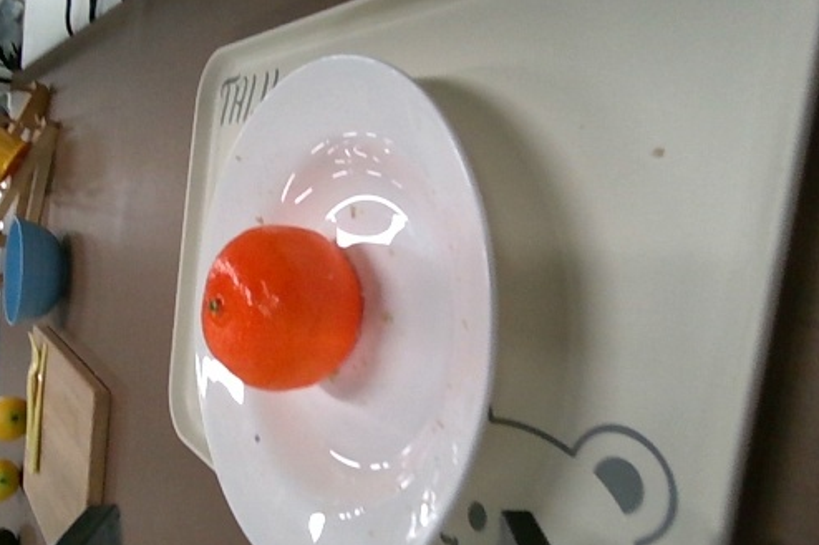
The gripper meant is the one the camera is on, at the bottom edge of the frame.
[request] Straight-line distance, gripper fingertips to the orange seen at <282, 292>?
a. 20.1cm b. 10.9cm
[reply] b.
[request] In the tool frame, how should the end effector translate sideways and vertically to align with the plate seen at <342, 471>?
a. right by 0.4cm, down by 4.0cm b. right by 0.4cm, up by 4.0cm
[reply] a.
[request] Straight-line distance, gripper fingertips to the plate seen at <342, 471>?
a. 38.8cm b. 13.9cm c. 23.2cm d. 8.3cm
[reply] b.
